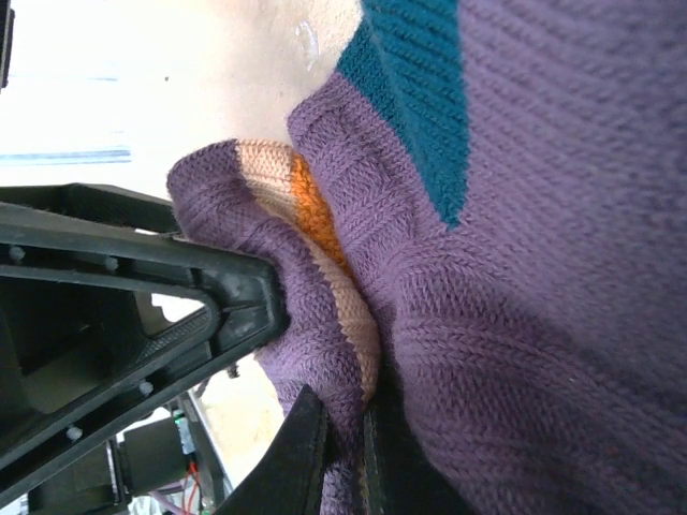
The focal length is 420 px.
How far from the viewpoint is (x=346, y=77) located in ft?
0.254

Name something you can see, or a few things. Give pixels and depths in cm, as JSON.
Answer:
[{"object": "purple fabric", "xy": [515, 323], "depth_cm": 5.6}]

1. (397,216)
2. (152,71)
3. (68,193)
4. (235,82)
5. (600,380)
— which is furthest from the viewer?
(152,71)

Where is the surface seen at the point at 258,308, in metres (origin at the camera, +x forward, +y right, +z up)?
(0.086, -0.017, -0.011)

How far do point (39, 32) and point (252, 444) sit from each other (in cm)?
58.4

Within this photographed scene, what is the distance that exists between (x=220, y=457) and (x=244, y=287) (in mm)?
320

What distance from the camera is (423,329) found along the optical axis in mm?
62

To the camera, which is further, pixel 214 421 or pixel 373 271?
pixel 214 421

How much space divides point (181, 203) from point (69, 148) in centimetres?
60.0

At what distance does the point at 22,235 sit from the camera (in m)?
0.075

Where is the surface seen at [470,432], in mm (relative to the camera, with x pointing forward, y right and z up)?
(54, 17, -23)

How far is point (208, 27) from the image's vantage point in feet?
0.612

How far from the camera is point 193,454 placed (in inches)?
16.21

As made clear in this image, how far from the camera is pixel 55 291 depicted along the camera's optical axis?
11.3cm

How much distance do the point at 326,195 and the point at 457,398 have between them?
0.153ft

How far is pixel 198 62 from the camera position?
0.210 m

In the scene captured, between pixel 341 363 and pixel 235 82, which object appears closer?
pixel 341 363

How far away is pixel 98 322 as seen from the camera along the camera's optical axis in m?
0.123
